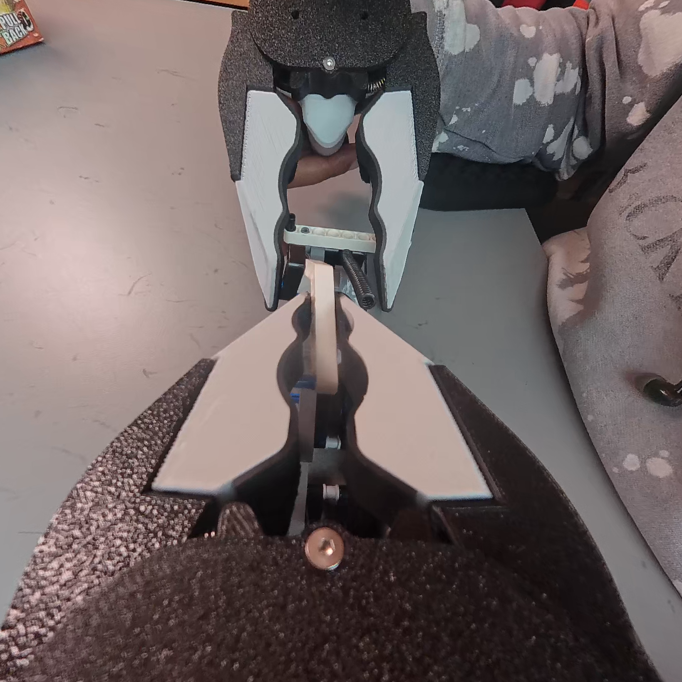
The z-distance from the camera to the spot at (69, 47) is 13.3 in.
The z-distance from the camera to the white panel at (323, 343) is 5.0 in.
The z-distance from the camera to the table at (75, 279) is 8.3 in.
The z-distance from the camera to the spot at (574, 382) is 8.7 in.
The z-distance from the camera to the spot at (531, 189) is 12.6 in.
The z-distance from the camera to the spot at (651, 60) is 9.4 in.
